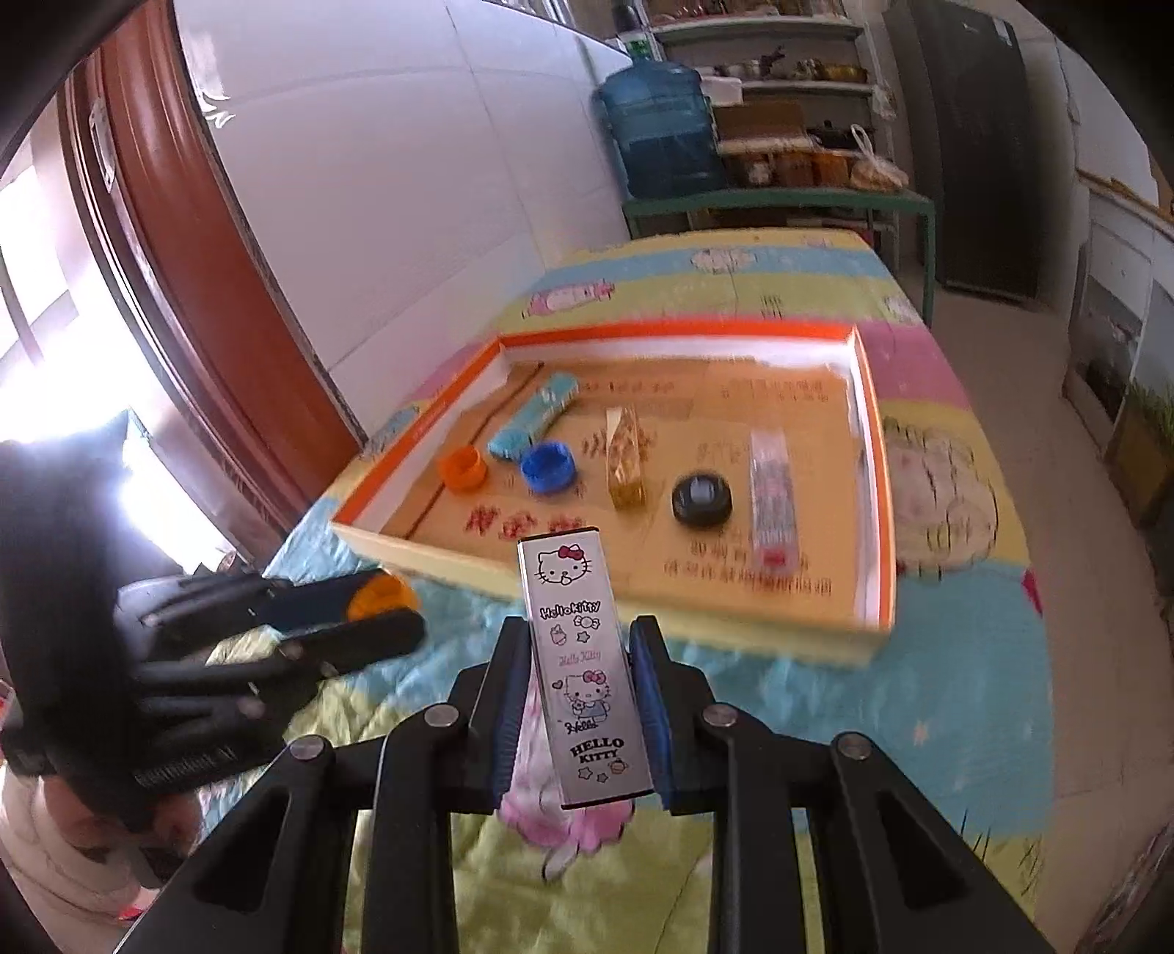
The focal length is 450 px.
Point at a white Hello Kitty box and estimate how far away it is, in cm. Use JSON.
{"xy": [580, 668], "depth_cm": 10.9}
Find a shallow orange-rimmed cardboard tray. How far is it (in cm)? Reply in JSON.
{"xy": [874, 456], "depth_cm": 18.5}
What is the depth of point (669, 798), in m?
0.065
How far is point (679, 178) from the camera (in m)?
0.880
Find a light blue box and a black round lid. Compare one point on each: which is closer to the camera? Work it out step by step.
Light blue box: pixel (534, 415), depth ≈ 29.2 cm
Black round lid: pixel (703, 500), depth ≈ 20.8 cm
Compare the depths: 20.8 < 29.2
Closer: black round lid
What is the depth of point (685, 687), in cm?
9.0
